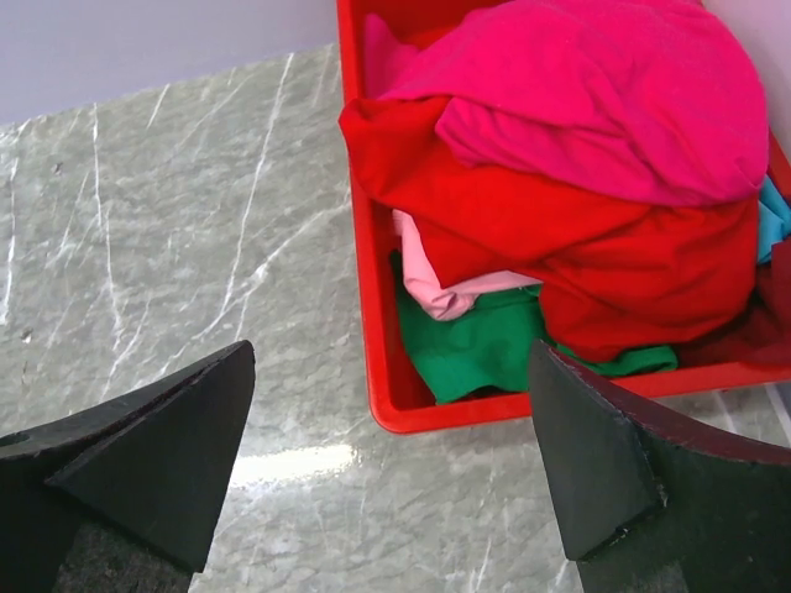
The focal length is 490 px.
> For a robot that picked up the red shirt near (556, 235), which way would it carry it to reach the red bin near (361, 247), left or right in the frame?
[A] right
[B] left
B
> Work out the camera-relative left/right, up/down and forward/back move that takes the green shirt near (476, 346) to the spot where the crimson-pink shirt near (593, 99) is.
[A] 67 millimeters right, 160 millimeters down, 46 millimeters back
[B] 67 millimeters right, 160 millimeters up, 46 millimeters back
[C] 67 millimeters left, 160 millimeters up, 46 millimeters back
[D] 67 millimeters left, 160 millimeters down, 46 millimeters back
B
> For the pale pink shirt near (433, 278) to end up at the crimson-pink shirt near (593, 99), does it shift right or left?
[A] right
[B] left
A
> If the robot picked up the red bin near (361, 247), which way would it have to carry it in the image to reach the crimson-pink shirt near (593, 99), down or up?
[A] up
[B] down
A
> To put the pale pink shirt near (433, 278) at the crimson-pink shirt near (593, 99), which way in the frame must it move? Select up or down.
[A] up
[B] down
A
